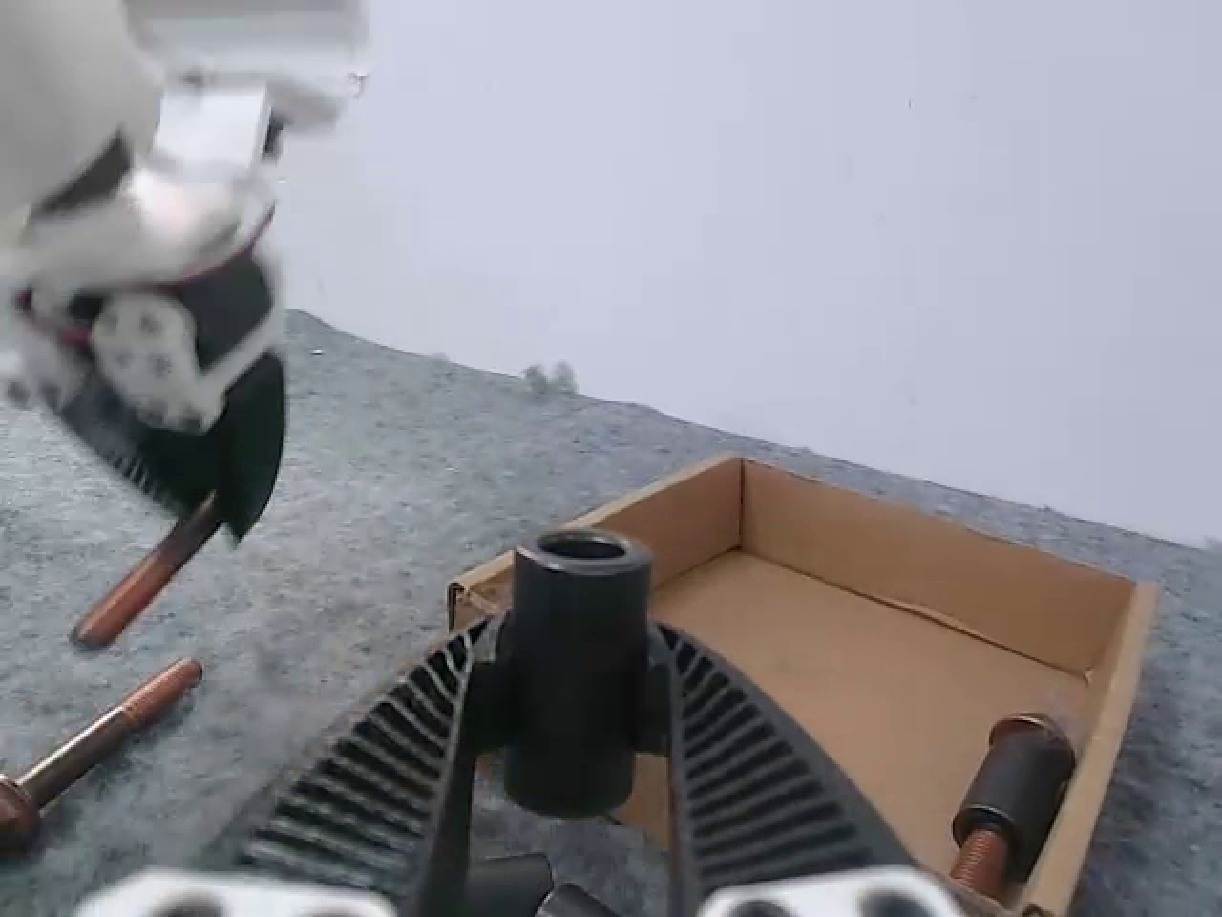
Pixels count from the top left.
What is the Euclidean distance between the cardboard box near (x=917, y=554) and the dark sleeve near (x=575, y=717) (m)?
about 0.225 m
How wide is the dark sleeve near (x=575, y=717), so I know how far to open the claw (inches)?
about 0.7 in
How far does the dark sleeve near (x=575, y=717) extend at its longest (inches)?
about 1.5 in
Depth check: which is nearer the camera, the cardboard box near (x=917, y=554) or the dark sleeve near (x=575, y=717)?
the dark sleeve
